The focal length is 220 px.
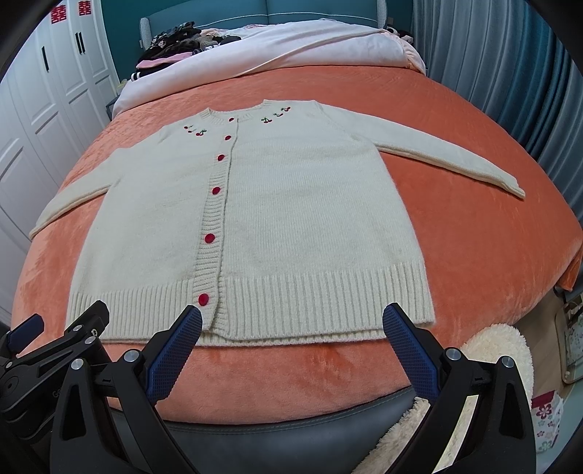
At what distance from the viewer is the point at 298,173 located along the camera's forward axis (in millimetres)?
311

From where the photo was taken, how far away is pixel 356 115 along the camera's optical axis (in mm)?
431

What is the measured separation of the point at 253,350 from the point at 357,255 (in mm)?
146

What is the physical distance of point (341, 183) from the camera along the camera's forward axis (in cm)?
29.6

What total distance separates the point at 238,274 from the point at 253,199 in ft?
0.342

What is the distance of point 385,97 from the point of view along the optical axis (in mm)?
553

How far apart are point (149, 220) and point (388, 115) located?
574 mm

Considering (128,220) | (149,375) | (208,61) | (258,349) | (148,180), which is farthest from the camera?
(208,61)

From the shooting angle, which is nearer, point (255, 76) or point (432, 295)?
point (432, 295)

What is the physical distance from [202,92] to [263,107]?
407mm

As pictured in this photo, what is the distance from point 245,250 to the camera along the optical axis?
0.807 ft

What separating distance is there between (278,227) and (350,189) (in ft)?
0.369

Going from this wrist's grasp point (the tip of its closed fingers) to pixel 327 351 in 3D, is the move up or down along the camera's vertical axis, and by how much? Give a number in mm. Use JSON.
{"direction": "down", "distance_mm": 64}

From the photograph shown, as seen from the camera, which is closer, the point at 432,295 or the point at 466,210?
the point at 432,295

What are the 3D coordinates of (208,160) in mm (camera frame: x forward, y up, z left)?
(344, 143, 141)

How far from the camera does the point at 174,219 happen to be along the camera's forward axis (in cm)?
27.6

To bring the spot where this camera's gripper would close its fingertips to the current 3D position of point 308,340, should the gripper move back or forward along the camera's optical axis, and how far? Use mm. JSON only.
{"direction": "forward", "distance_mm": 68}

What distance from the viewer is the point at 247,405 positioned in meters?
0.168

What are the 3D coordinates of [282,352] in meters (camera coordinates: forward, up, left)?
(0.197, -0.101, 0.009)

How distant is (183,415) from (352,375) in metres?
0.173

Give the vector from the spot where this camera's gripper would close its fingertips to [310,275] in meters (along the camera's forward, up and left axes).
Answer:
(0.098, 0.006, -0.018)

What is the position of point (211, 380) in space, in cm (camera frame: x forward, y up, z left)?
(17.9, -13.1, 7.8)

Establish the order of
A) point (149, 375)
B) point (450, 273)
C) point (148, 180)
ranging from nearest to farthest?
point (149, 375) → point (450, 273) → point (148, 180)

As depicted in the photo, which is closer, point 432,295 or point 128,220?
point 432,295

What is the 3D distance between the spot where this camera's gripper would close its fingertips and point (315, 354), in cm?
9.6

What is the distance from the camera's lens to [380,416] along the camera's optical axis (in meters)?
0.163

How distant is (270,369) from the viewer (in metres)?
0.188
